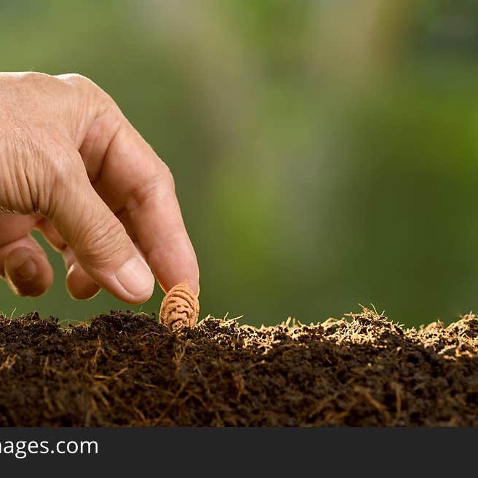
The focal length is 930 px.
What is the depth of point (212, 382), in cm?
29.6
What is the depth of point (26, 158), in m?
0.356
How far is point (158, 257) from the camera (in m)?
0.426
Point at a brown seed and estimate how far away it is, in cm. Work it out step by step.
Pixel: (180, 307)
Edges: (174, 329), (186, 281)
Size in the image = √((186 - 174)² + (329 - 281)²) = 49 px
Real size ≈ 2.0 cm
Distance from the camera = focal length × real size / size in the image = 930 × 2.0 / 49 = 38.0 cm
